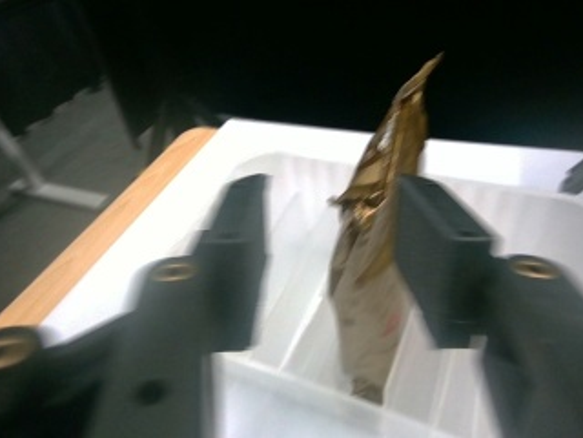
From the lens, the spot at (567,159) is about 38.0 cm away.
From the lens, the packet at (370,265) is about 16.4 cm away.
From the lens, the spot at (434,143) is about 43.1 cm away.
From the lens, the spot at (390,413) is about 19.4 cm away.
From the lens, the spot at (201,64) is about 119.1 cm away.
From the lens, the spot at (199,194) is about 43.1 cm away.
